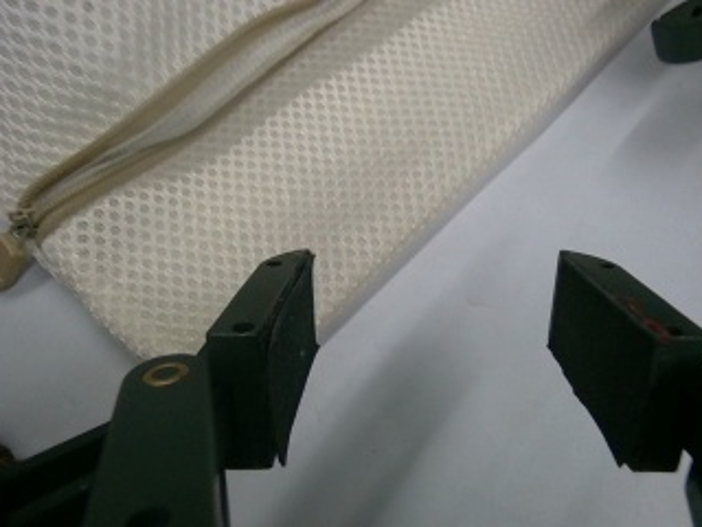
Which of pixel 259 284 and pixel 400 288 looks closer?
pixel 259 284

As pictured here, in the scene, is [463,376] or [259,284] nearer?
[259,284]

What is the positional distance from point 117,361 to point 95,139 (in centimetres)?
6.1

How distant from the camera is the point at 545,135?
0.168 meters

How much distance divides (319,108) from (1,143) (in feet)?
0.296

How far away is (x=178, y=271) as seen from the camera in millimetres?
140

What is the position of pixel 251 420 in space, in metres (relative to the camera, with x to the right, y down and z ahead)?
(-0.014, 0.022, 0.069)

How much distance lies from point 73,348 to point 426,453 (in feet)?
0.337

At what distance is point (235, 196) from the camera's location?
0.149m

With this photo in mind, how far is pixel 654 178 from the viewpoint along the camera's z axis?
0.165m

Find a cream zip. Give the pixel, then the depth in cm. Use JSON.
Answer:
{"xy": [159, 143], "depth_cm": 14.5}

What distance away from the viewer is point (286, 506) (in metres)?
0.125

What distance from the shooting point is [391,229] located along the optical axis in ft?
0.492

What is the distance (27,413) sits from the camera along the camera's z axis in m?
0.133

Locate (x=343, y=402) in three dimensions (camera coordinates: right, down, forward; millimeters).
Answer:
(-2, 39, 135)

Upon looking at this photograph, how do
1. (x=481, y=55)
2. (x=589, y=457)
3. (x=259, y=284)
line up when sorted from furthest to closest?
(x=481, y=55) → (x=589, y=457) → (x=259, y=284)

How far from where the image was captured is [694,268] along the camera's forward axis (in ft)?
0.501

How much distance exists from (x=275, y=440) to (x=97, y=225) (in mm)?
98
